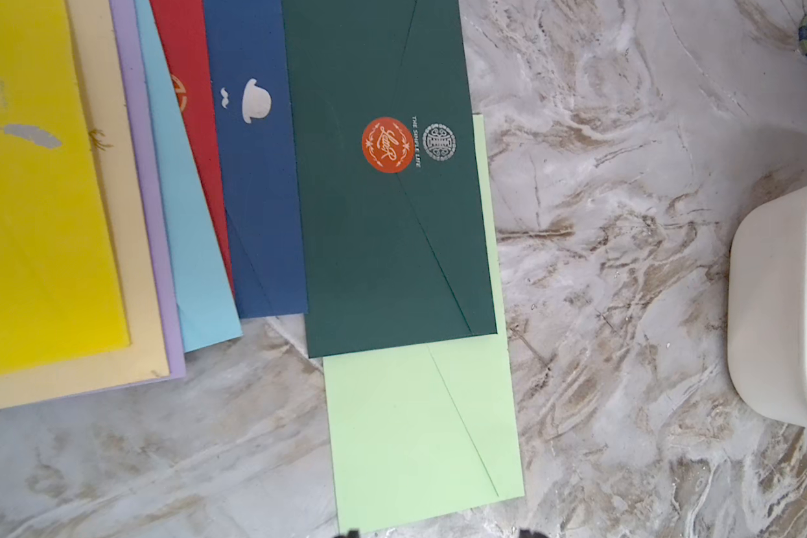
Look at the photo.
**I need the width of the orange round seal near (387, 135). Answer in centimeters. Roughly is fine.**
3cm

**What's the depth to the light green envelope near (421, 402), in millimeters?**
252mm

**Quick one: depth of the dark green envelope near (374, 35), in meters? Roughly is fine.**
0.26m

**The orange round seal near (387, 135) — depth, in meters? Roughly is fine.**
0.25m

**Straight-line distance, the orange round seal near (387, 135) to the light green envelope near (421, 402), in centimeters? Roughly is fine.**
15cm

